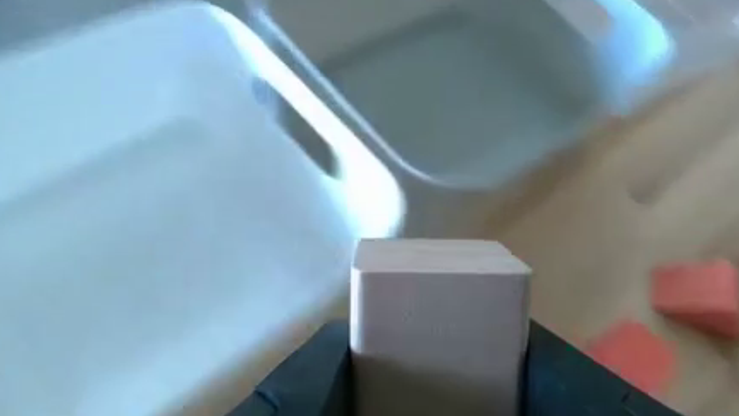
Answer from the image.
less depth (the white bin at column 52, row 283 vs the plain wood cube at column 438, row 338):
plain wood cube
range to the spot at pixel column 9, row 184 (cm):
24.3
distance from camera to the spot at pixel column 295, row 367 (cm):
8.1
